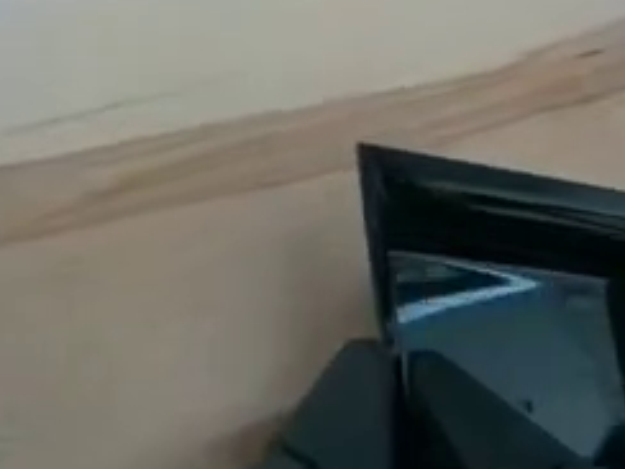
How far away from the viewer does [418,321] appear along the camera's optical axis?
11.7 cm

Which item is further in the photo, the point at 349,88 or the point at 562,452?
the point at 349,88

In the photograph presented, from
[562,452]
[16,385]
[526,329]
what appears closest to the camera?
[562,452]

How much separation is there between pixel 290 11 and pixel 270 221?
40mm

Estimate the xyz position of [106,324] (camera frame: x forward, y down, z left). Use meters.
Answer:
(0.107, 0.012, 0.026)

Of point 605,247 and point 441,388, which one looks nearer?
point 441,388

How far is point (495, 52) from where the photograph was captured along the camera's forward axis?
153mm

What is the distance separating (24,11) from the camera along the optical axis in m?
0.122

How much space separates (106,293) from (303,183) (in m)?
0.035

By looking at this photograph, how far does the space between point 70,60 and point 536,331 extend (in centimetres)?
7.9

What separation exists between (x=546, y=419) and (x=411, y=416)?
0.112 feet

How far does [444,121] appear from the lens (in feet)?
0.465

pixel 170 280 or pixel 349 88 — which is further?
pixel 349 88

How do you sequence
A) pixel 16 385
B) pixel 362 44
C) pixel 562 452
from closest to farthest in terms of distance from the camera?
pixel 562 452, pixel 16 385, pixel 362 44

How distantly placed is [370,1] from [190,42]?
0.036 m

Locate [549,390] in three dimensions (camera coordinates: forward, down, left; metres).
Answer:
(0.118, 0.022, -0.034)

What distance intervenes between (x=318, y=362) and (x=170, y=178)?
0.034 m

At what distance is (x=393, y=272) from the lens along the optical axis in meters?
0.119

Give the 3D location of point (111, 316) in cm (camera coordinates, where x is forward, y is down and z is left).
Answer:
(10.8, 1.1, 2.6)

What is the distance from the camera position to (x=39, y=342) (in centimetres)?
10.3

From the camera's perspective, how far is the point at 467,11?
0.155 meters

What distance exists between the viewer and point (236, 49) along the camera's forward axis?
13.3 centimetres

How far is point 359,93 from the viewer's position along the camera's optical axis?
0.138m
